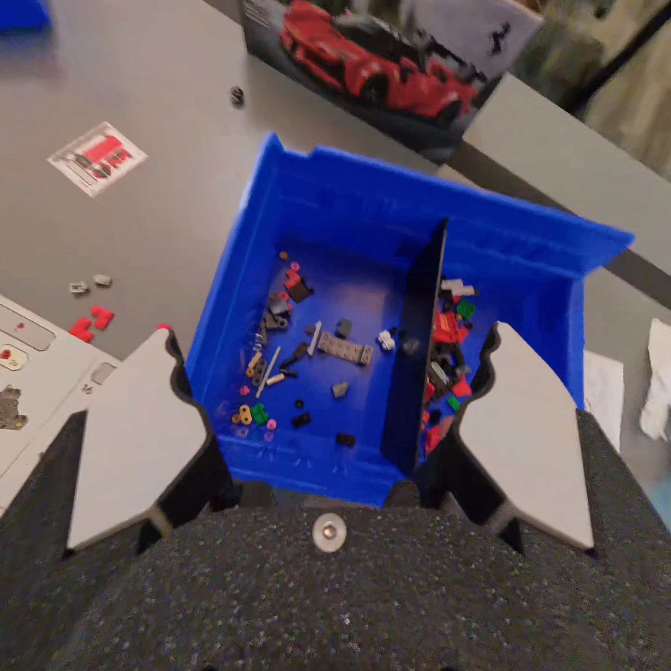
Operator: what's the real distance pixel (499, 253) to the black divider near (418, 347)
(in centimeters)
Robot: 12.0 cm
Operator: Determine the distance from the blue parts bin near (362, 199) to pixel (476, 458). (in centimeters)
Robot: 20.9 cm
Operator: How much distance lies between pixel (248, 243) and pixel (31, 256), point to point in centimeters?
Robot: 20.6 cm
